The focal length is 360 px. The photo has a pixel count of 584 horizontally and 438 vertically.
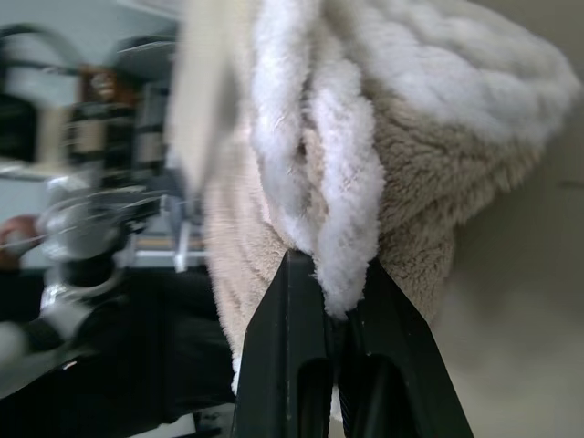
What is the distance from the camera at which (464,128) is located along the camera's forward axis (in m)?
0.064

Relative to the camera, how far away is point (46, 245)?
32.2cm

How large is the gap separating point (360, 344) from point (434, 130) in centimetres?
3.9

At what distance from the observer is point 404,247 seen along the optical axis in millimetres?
82

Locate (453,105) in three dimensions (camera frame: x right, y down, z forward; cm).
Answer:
(2.9, -2.0, 6.3)

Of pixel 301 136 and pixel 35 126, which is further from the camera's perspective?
pixel 35 126

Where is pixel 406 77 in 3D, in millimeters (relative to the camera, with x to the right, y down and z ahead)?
(22, -26, 65)

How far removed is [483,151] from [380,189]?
23 millimetres

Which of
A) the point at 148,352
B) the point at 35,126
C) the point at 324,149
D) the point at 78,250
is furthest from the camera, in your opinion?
the point at 148,352

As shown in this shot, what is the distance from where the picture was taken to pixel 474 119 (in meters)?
0.064

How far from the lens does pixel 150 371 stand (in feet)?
2.530

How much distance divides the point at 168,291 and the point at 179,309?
0.051 m

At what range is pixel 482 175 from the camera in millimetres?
71

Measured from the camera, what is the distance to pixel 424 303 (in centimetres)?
9.2

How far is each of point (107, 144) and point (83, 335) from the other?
0.855ft

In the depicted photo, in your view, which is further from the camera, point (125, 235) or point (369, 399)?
point (125, 235)

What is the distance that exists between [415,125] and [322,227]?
0.081 ft

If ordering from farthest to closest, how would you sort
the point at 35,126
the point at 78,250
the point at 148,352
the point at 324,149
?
the point at 148,352, the point at 78,250, the point at 35,126, the point at 324,149

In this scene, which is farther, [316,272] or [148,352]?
[148,352]

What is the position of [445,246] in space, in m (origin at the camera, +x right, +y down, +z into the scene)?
(0.037, 0.007, 0.084)

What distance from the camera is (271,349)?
0.060 metres

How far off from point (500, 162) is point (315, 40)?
1.67 inches

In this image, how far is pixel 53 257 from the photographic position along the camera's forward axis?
332mm
